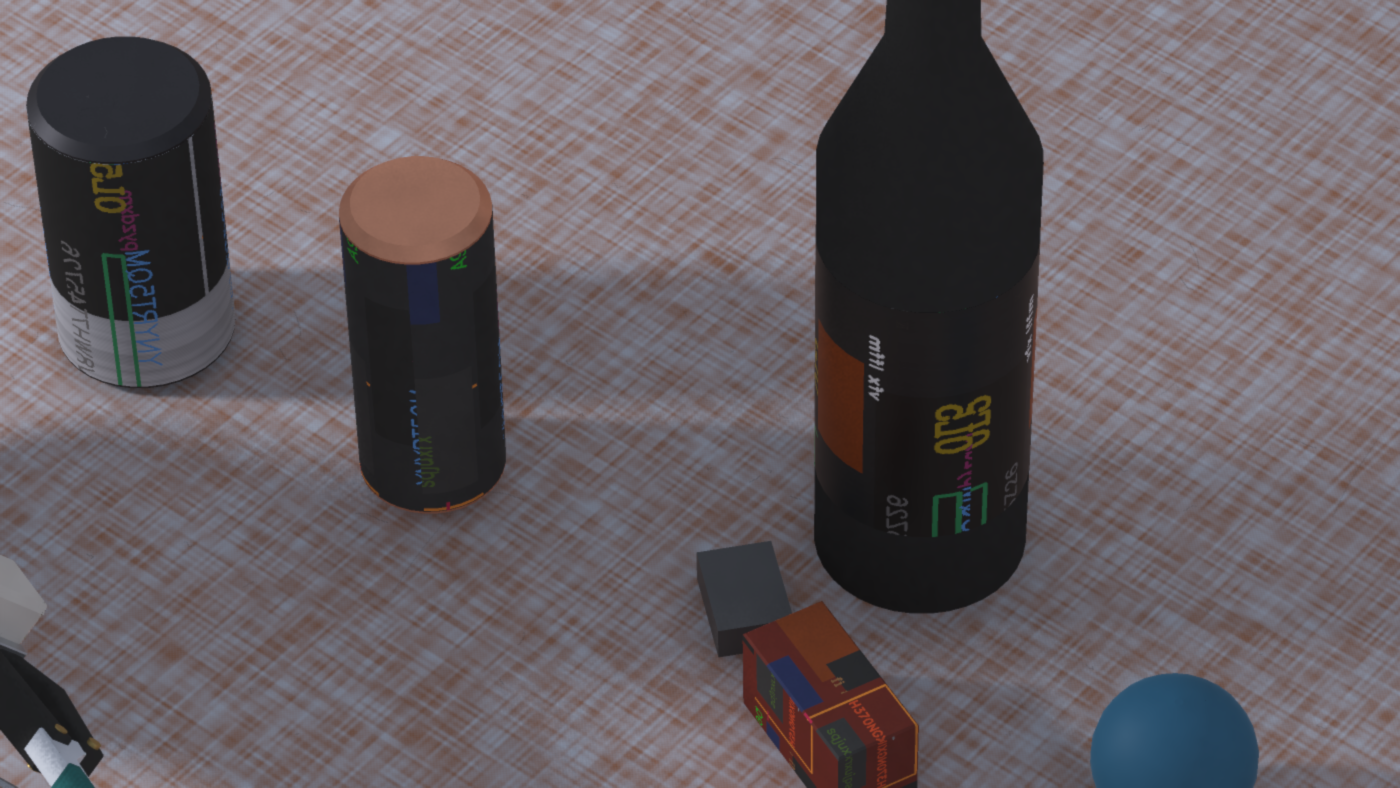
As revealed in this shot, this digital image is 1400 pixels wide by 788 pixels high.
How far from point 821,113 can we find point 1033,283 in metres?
0.282

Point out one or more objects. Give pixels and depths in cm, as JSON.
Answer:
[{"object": "block", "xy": [740, 592], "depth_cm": 186.4}, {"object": "can", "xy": [132, 211], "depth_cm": 188.8}]

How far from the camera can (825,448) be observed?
72.66 inches

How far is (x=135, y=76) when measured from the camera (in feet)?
6.218

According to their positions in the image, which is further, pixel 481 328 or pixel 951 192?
pixel 481 328

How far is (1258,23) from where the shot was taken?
6.858 feet

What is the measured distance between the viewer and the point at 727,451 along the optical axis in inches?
76.04

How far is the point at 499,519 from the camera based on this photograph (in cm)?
190.9

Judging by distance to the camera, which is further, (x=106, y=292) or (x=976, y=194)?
(x=106, y=292)

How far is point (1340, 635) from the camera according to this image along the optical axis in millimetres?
1865

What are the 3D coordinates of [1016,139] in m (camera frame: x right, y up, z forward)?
(0.104, 0.084, 1.747)

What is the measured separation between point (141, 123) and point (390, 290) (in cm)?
12.0

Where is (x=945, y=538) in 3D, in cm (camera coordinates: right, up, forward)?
(8.5, -5.0, 184.8)

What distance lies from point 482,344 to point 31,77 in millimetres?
305

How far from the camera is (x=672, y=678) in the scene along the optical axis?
1.855 meters

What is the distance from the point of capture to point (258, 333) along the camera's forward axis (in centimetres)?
197.7

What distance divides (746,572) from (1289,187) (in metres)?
0.295

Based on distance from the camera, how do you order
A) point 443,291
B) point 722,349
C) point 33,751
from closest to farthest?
point 33,751, point 443,291, point 722,349
